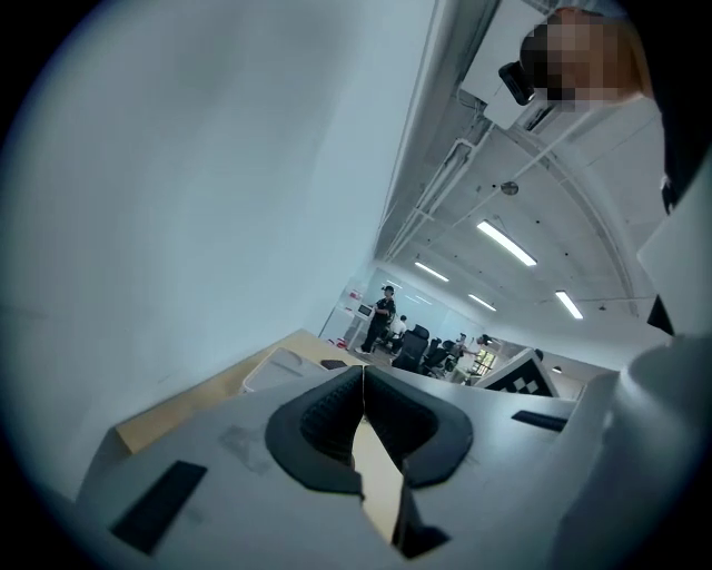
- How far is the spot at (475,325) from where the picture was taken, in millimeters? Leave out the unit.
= 4295
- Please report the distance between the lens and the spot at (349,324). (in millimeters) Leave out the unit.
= 2128
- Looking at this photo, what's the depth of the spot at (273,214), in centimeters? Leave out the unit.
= 30.9
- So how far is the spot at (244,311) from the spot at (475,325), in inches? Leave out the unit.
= 217.0
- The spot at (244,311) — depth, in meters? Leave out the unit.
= 0.369
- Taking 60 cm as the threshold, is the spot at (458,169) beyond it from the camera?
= yes
